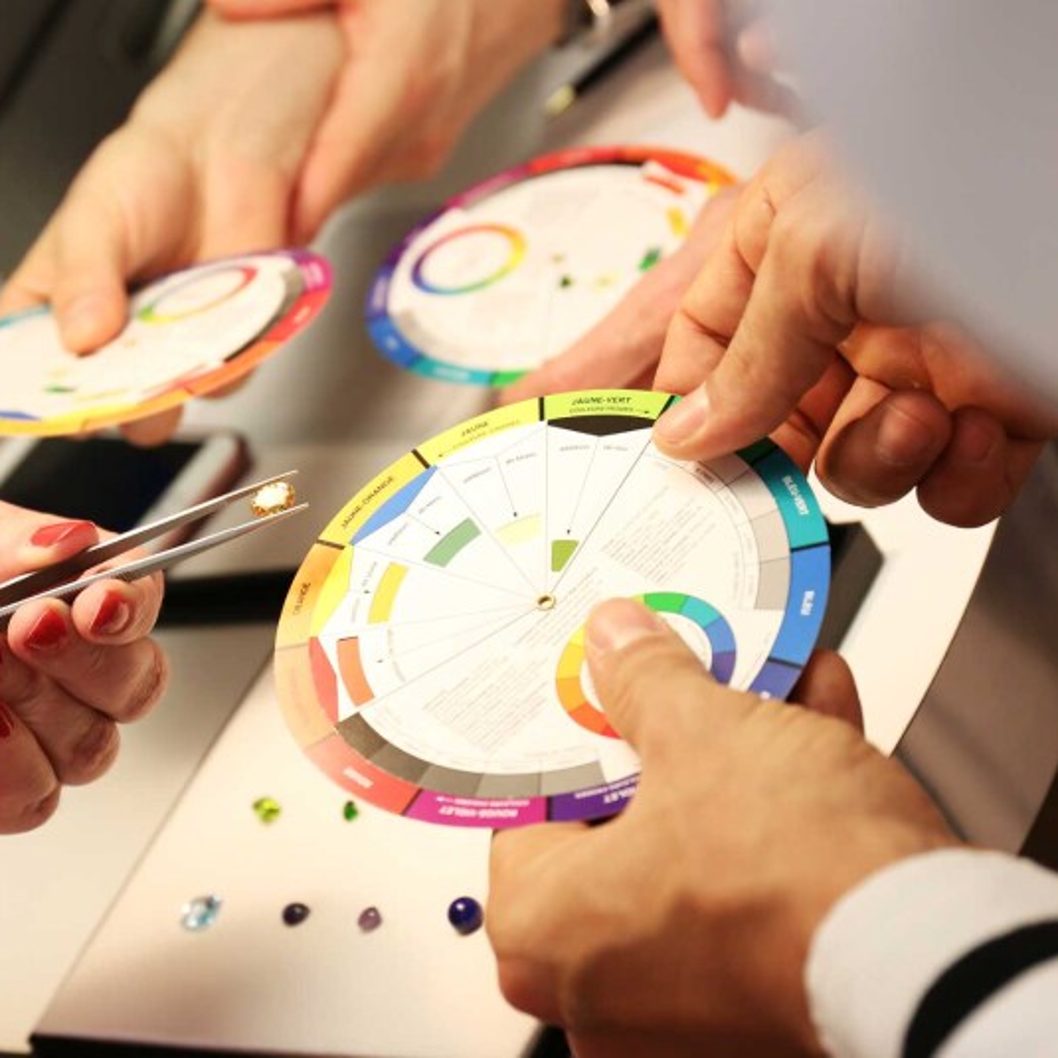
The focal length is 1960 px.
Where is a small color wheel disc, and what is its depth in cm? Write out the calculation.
Pixel: (517, 596)
Edges: (287, 714), (809, 485)
Size in the image = √((809 - 287)² + (714 - 485)²) = 570 px
Actual size ≈ 12.0 cm
Distance = focal length × actual size / size in the image = 1960 × 12.0 / 570 = 41.3 cm
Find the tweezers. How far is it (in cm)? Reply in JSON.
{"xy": [2, 608], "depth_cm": 44.6}
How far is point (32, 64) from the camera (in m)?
0.80
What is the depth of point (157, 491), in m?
0.60
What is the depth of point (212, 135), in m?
0.69
